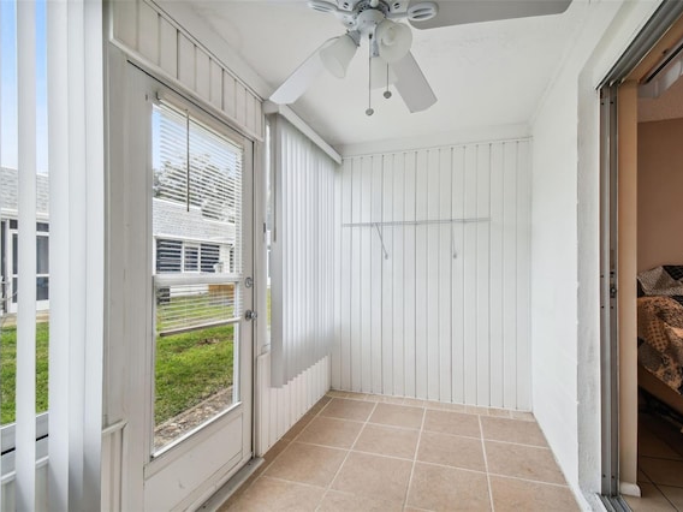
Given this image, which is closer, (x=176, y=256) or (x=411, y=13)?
(x=411, y=13)

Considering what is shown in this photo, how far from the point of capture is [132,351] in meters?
1.33

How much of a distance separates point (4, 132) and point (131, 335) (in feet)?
2.57

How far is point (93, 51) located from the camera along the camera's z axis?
1.14 meters

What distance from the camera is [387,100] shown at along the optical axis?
2355mm

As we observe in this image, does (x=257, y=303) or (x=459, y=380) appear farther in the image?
(x=459, y=380)

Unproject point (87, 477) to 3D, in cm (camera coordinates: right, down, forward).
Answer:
(-87, 76, 114)

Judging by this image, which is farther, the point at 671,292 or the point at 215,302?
the point at 671,292

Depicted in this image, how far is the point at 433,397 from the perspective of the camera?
2.99 m

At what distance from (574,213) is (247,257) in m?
1.87

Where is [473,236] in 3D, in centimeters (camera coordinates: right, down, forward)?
(117, -18, 290)

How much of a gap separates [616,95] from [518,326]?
1821 mm

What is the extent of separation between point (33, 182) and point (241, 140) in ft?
3.75

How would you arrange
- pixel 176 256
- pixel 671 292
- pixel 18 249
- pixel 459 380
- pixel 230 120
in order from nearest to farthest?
1. pixel 18 249
2. pixel 176 256
3. pixel 230 120
4. pixel 671 292
5. pixel 459 380

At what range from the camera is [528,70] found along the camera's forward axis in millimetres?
2009

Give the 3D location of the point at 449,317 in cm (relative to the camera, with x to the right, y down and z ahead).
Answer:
(97, 56, 295)

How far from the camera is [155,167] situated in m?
1.46

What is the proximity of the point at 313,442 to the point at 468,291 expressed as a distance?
1760 millimetres

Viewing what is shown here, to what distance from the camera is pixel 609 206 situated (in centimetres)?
161

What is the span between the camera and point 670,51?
1.35 meters

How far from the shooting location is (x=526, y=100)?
7.80ft

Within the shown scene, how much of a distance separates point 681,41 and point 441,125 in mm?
1625

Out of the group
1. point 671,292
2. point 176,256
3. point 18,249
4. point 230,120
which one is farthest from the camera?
point 671,292
